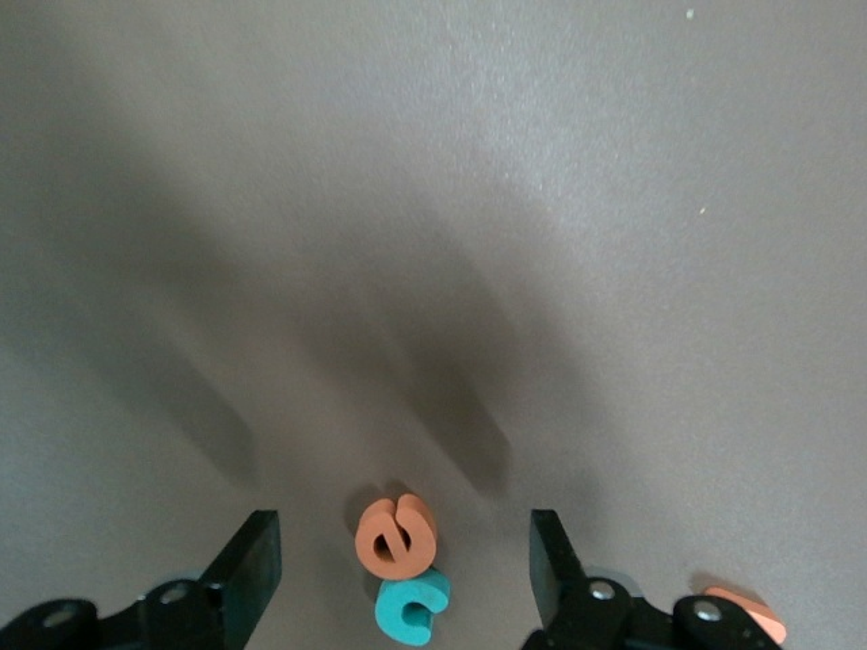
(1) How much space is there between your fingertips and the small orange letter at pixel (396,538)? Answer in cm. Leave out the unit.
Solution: 0.4
